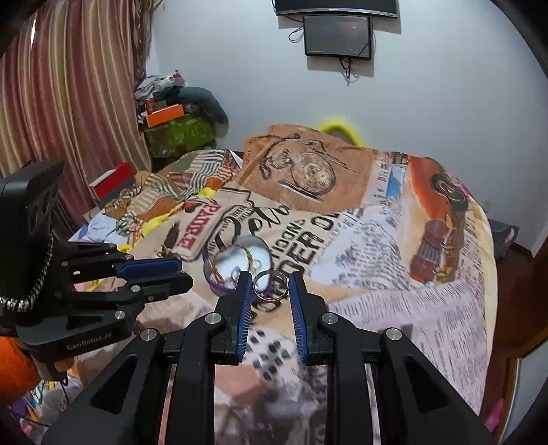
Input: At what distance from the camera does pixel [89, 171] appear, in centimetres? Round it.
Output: 120
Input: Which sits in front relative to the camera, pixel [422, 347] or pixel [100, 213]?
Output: pixel [422, 347]
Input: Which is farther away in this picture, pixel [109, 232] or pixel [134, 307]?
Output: pixel [109, 232]
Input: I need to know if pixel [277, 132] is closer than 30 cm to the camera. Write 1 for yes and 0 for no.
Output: 0
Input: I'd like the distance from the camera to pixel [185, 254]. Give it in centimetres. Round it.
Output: 34
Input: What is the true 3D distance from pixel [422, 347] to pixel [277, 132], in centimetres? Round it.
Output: 66
